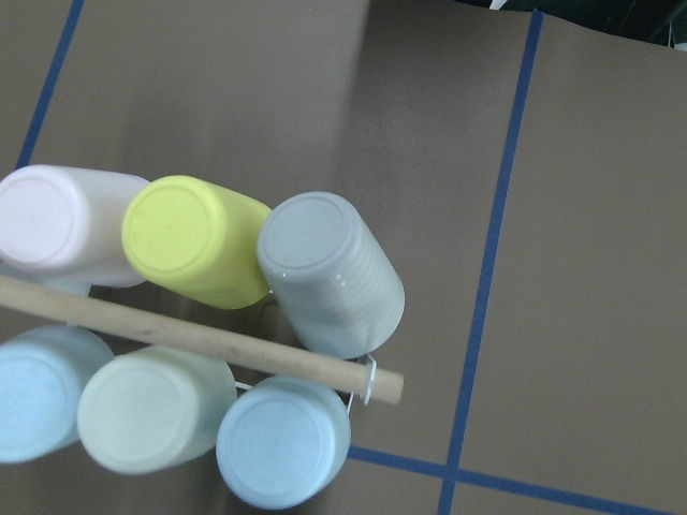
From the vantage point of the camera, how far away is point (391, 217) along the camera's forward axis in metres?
0.417

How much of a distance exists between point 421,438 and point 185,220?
10.06 inches

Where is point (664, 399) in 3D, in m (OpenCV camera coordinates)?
(0.258, 0.116, 0.398)

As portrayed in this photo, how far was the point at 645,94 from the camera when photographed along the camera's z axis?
1.438 feet

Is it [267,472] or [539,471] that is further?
[539,471]

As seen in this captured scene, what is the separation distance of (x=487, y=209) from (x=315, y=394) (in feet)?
0.802

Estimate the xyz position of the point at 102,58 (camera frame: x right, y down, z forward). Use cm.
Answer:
(-21.1, -17.3, 43.2)

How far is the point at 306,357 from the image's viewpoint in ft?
0.748

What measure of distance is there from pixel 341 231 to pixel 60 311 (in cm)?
13.7

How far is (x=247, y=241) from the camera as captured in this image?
262mm

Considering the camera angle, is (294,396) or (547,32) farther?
(547,32)

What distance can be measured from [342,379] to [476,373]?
207 mm

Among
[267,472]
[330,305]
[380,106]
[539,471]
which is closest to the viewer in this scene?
[267,472]

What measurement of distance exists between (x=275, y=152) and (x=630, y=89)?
319 millimetres

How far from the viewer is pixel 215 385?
0.268 m

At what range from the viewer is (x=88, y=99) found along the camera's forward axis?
0.427m

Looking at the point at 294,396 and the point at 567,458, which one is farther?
the point at 567,458

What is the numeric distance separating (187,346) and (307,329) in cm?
7.2

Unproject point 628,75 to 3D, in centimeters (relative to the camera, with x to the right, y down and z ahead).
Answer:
(25.3, -16.1, 44.1)

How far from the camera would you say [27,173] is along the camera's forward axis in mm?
251

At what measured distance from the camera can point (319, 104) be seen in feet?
1.412

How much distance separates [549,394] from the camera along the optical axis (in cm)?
39.7

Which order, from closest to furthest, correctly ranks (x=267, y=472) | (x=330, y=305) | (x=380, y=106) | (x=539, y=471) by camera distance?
(x=267, y=472)
(x=330, y=305)
(x=539, y=471)
(x=380, y=106)
